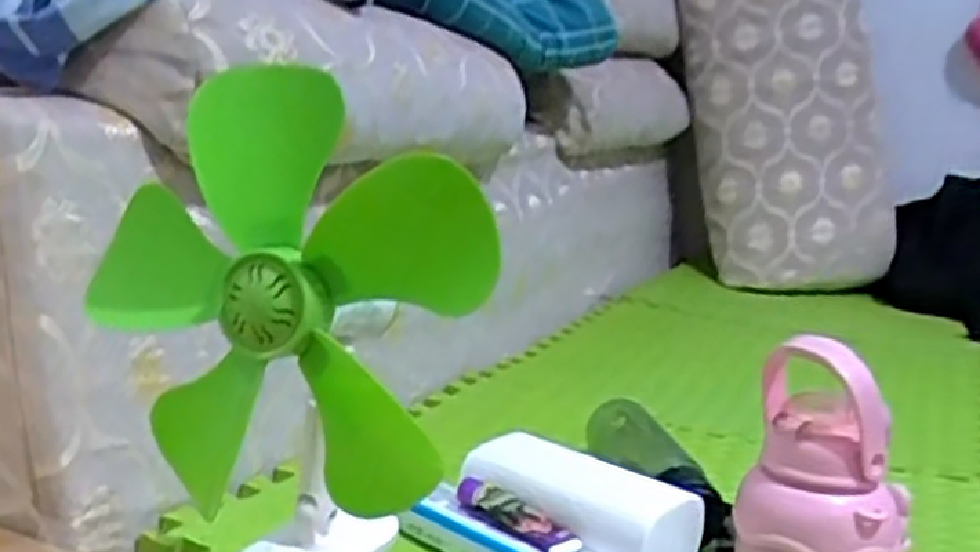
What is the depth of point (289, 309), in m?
0.525
